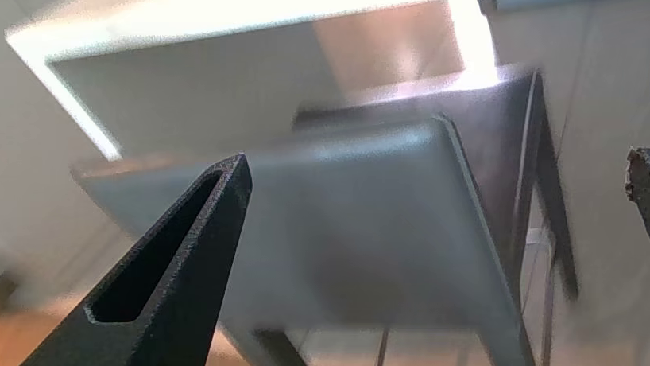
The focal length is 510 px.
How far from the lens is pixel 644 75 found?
137.3 cm

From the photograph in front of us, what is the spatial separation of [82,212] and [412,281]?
5.955 feet

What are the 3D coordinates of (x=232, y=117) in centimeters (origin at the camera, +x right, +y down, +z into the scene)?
(-17.7, -12.9, 103.9)

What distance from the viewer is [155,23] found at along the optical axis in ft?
1.781

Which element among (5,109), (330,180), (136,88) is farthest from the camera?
(5,109)

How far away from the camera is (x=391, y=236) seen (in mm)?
363

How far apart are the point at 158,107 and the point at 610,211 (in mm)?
985

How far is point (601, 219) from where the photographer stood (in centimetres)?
109.2

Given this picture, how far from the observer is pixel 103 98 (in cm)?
84.7

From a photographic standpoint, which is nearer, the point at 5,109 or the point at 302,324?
the point at 302,324

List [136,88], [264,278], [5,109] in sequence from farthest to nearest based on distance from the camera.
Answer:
[5,109]
[136,88]
[264,278]

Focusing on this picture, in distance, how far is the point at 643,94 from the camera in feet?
4.338

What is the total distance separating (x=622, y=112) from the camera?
4.293 ft

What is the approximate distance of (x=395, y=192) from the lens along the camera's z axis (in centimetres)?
33.1

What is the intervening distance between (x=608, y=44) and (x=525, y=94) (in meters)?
1.204

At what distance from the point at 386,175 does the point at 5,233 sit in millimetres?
1852

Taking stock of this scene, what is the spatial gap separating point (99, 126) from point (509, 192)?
25.15 inches

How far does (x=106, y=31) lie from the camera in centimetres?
59.2

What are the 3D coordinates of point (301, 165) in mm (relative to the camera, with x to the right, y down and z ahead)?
(-14, -12, 347)

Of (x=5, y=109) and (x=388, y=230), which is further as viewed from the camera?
(x=5, y=109)

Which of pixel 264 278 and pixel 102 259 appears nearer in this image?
pixel 264 278

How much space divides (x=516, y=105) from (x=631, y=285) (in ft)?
1.933

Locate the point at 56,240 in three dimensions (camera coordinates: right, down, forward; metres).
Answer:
(-0.927, 0.203, 1.915)
